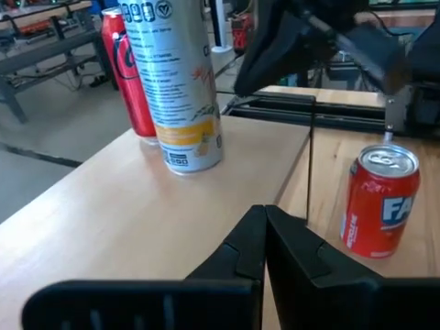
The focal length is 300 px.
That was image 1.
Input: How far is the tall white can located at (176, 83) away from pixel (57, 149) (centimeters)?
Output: Around 257.4 cm.
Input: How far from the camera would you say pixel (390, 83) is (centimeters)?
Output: Approximately 19.3 cm.
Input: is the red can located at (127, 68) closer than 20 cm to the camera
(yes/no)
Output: no
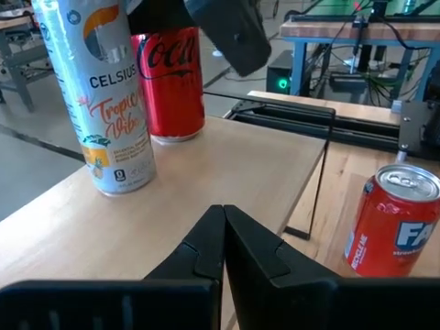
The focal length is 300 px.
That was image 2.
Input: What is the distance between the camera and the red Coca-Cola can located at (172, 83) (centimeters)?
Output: I'd say 27.5 cm.
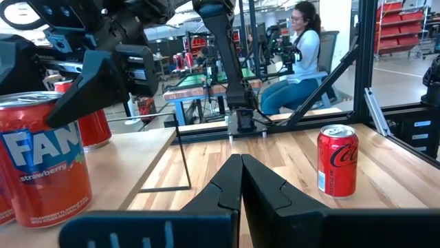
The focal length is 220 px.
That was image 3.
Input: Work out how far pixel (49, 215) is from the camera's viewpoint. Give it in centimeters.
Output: Close to 20.5 cm.
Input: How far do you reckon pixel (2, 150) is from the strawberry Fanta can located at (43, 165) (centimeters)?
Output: Roughly 3.0 cm in a straight line.
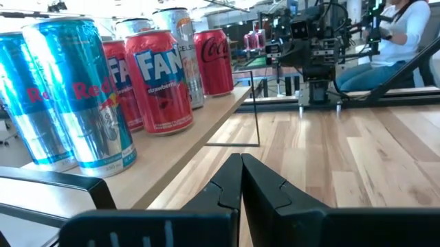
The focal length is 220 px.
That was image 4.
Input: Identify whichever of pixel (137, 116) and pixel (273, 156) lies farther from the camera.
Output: It's pixel (273, 156).
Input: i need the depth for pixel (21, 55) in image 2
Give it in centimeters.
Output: Depth: 275.4 cm.
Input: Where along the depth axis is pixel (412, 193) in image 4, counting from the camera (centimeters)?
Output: 32.0 cm, roughly.
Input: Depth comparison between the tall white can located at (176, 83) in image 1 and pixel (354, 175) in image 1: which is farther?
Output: Pixel (354, 175) in image 1 is farther.
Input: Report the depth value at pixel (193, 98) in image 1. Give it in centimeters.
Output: 22.9 cm, roughly.
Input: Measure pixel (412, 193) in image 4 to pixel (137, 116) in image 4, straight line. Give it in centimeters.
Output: 40.6 cm
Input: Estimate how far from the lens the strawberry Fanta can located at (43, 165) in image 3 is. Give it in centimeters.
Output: 19.2 cm from the camera.
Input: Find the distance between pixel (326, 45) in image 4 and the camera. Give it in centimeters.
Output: Pixel (326, 45) in image 4 sits about 50.8 cm away.
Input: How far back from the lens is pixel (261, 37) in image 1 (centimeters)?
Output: It's roughly 24.2 cm from the lens.
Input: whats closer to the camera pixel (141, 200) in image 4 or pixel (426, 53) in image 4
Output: I'd say pixel (141, 200) in image 4.
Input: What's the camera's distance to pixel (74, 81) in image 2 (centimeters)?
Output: I'd say 18.7 cm.
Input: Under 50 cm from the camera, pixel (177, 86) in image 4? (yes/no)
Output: yes
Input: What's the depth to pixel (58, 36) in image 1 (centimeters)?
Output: Roughly 351.0 cm from the viewpoint.
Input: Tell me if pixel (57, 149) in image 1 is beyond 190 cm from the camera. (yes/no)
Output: yes
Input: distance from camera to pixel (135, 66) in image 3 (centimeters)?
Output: 22.7 cm from the camera.
